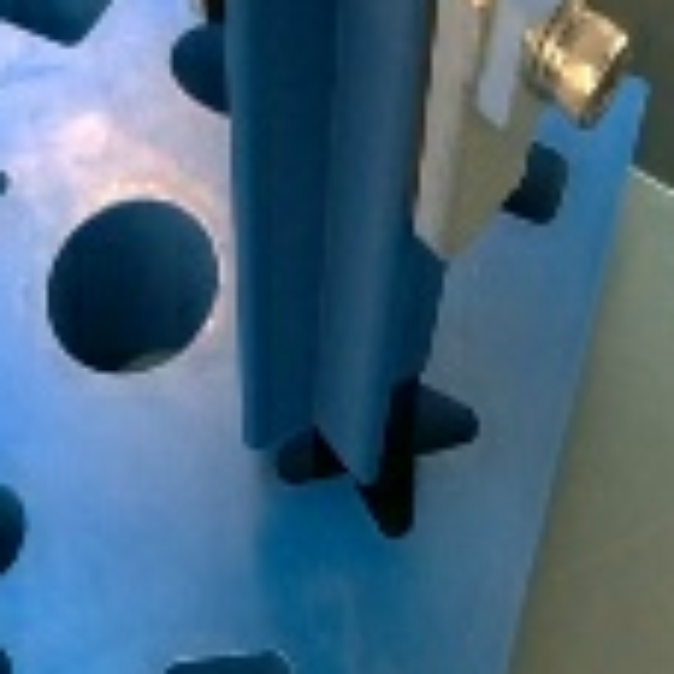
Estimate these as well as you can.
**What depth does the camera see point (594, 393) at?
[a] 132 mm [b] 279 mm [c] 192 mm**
b

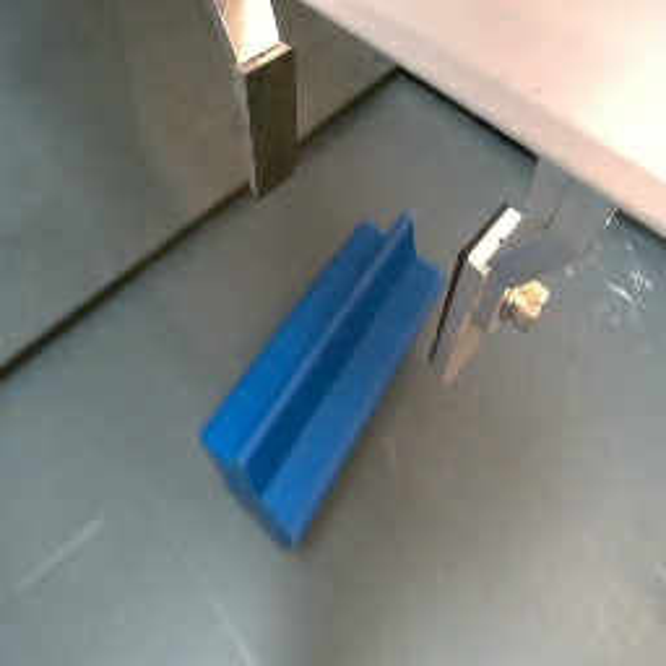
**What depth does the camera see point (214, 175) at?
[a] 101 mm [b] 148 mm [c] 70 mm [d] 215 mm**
d

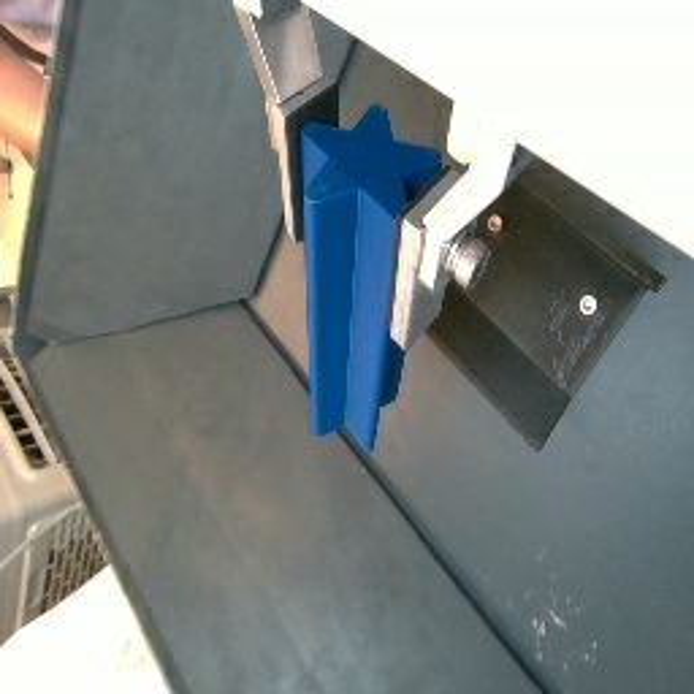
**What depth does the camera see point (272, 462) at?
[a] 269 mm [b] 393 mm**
b

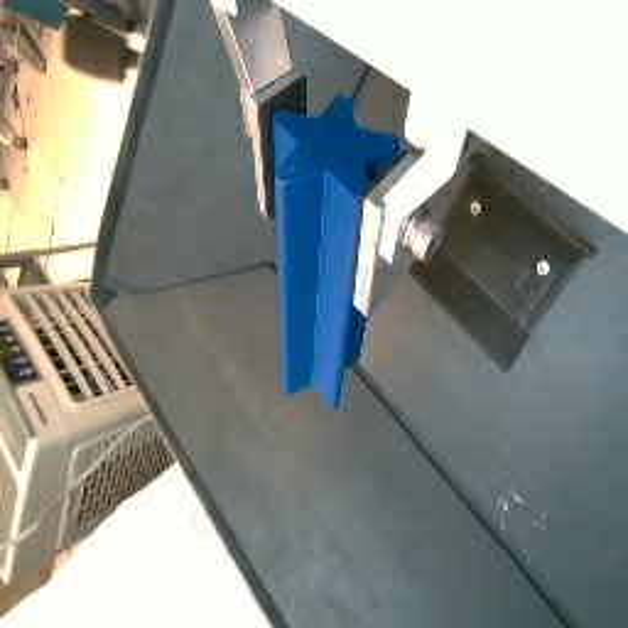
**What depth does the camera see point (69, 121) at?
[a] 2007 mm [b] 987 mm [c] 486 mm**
a

